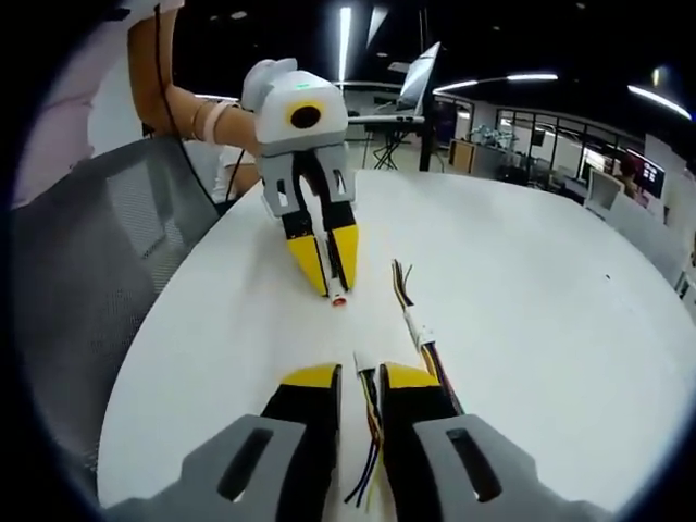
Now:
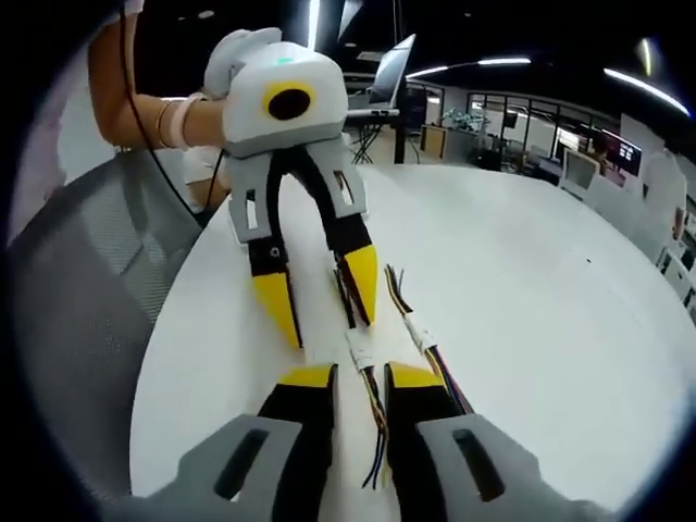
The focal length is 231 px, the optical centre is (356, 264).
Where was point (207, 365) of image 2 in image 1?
[201, 337]
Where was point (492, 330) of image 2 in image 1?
[497, 334]
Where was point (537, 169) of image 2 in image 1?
[563, 189]
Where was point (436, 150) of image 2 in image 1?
[464, 165]
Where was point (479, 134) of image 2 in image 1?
[507, 151]
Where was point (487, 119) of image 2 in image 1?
[516, 136]
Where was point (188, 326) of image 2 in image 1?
[192, 301]
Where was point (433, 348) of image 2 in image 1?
[430, 344]
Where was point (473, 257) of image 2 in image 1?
[485, 261]
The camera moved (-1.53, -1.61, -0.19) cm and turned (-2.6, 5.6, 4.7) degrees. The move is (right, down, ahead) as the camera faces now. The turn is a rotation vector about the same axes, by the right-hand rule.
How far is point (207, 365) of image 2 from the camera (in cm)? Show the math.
In image 1: (201, 337)
Lens distortion: too large to triangulate
Depth by eye ≈ 13.3 cm
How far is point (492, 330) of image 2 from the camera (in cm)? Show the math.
In image 1: (497, 334)
Lens distortion: too large to triangulate
Depth by eye ≈ 16.1 cm
